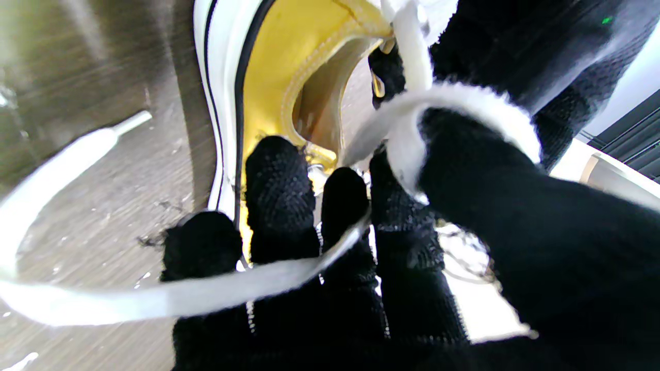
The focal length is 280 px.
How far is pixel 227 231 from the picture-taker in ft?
0.284

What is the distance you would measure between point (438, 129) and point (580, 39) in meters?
0.072

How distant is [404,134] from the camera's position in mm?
85

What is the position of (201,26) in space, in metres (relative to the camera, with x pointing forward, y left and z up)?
(0.115, 0.052, 0.068)

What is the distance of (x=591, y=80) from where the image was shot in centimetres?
11.6

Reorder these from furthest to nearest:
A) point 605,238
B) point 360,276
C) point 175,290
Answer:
1. point 360,276
2. point 175,290
3. point 605,238

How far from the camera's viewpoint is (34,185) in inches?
3.87

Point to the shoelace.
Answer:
(454, 100)

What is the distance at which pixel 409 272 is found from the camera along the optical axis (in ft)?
0.319

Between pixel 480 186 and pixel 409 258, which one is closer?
pixel 480 186

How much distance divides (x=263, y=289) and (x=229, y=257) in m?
0.014

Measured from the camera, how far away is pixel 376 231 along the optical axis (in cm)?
10.1

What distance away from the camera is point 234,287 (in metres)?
0.082

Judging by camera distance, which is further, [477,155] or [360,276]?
[360,276]

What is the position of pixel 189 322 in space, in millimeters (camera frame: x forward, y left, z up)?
(83, 41, -39)

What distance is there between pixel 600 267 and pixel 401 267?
58 millimetres

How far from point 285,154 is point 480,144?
0.173ft

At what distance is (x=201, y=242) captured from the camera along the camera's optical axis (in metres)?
0.082
